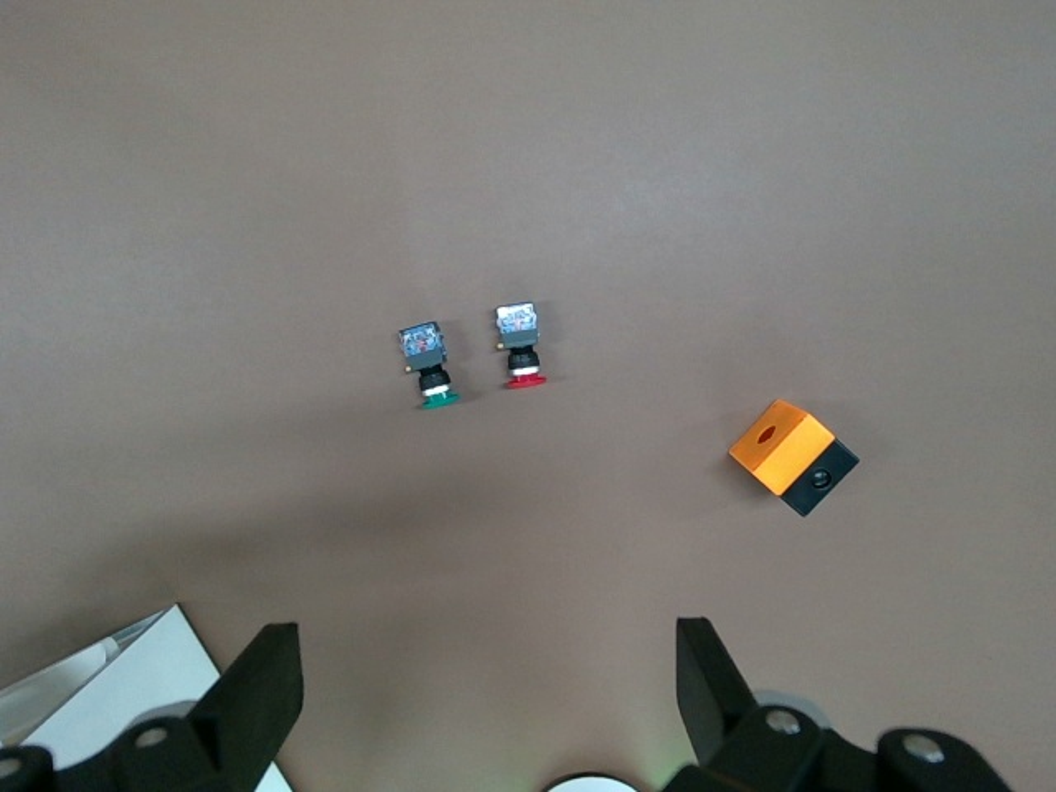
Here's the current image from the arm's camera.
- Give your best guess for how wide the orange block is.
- About 7.0 cm
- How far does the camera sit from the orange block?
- About 55.6 cm
